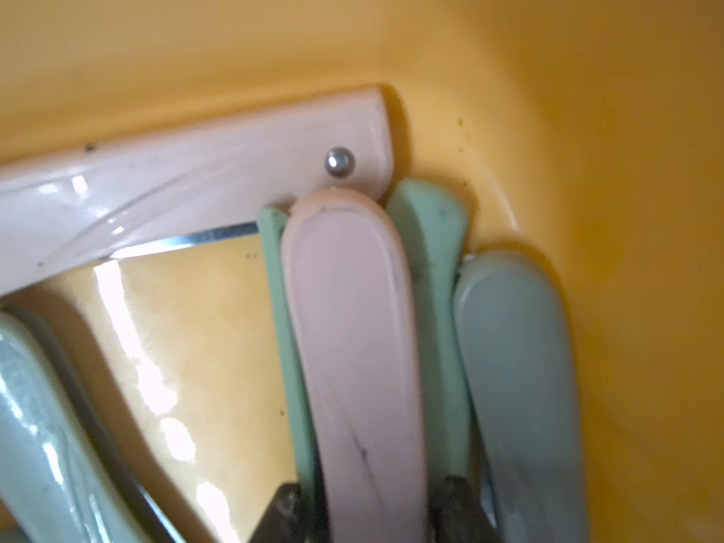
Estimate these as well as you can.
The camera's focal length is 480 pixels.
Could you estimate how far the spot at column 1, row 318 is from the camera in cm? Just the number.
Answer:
9.1
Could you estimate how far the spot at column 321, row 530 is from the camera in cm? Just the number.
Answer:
9.2
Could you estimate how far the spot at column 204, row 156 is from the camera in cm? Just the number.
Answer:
8.9
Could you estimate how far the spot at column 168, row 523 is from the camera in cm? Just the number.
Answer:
10.9
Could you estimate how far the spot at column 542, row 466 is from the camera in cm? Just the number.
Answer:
9.5
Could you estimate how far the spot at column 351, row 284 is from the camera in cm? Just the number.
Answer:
7.9
